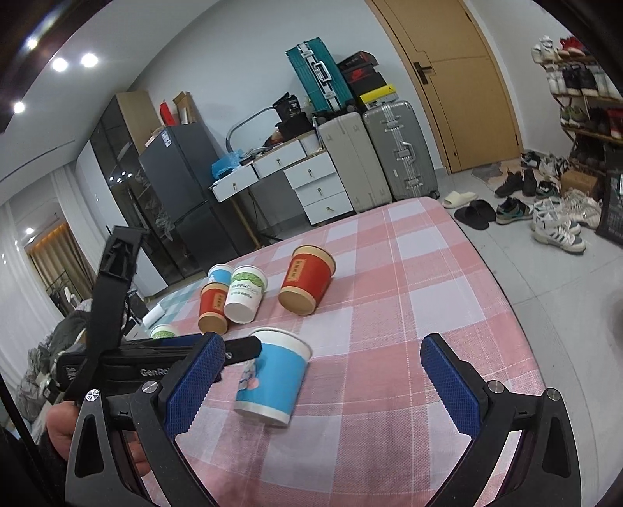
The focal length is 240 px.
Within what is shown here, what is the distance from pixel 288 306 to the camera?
0.337 m

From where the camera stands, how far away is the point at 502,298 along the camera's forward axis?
0.206 metres

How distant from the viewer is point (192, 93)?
167.3 centimetres

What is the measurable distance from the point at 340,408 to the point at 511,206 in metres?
1.276

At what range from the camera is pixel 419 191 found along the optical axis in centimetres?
151.7

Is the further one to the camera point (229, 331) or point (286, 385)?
point (229, 331)

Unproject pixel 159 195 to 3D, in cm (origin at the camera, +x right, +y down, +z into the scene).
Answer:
(-152.9, -69.5, 179.6)

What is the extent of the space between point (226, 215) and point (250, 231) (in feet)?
0.940

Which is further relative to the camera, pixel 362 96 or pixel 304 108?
pixel 304 108

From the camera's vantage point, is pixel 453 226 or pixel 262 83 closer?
pixel 453 226

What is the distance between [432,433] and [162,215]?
2681 mm

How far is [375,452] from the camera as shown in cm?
14.6

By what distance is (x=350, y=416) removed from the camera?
0.609 feet

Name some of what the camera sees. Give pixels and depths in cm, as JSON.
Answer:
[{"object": "blue bunny cup", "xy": [272, 374], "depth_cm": 19.7}]

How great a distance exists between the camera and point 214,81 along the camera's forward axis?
160.6cm

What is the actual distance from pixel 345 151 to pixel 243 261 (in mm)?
1182

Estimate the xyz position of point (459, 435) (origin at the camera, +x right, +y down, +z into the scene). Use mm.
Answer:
(105, 126, 127)

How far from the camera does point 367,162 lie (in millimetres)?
1503
